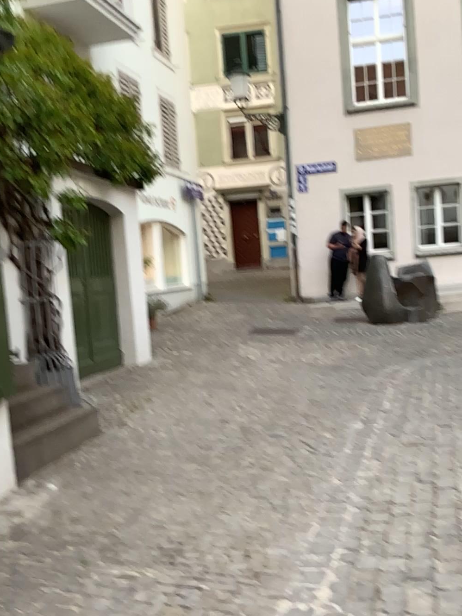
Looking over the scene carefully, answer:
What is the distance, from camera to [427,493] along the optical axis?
419cm

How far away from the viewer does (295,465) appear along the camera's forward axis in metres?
4.86

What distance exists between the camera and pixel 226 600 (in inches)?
122

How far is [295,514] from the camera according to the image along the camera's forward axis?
4.03 m

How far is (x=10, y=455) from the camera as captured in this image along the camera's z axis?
460 cm

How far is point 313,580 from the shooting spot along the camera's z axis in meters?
3.24

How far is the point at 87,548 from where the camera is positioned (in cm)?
365

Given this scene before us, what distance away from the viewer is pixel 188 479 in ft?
15.2
